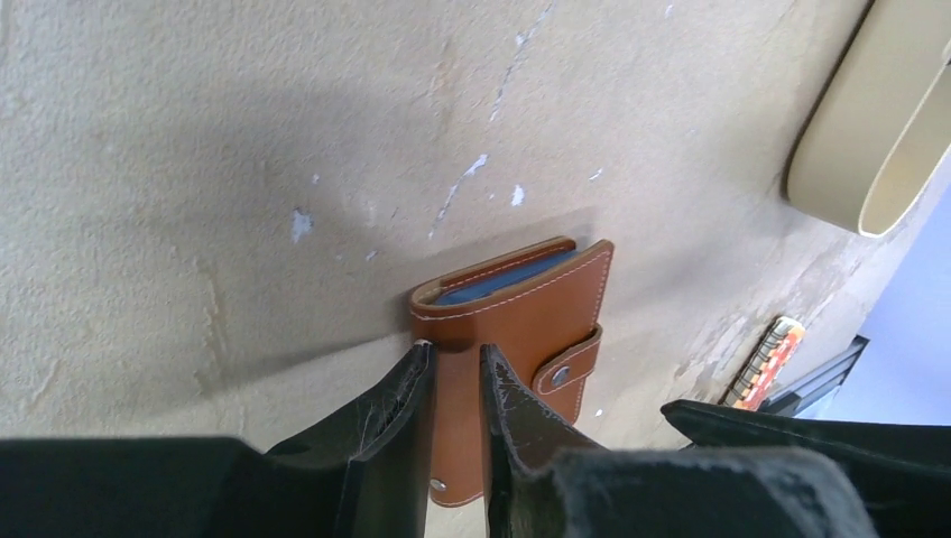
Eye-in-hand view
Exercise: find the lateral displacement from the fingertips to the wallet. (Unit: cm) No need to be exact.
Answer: 2 centimetres to the right.
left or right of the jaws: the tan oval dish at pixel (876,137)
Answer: Right.
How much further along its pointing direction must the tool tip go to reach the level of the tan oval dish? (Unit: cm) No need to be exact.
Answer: 12 centimetres.
